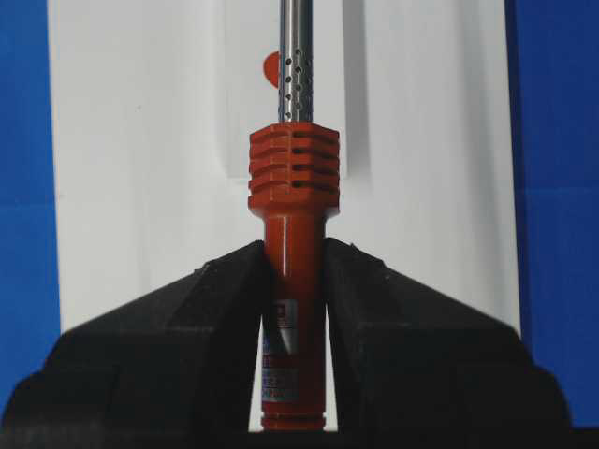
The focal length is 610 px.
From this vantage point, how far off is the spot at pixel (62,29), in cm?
Roughly 29.8 cm.

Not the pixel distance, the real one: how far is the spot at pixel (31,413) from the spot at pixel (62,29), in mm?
I get 274 mm.

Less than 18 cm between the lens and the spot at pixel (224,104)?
No

